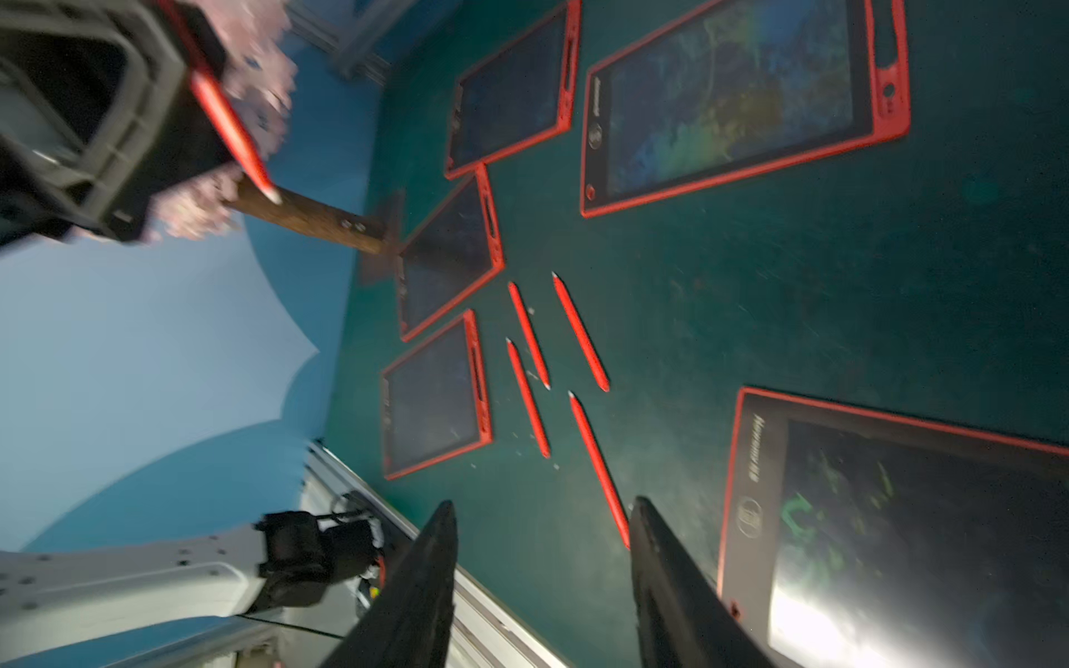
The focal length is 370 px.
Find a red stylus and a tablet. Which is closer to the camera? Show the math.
Red stylus: at (514, 290), depth: about 40.2 cm
Tablet: at (763, 87), depth: about 26.6 cm
Depths: 26.6 < 40.2
Closer to the camera: tablet
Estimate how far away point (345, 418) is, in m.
0.643
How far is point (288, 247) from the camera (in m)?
0.657
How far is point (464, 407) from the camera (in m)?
0.429
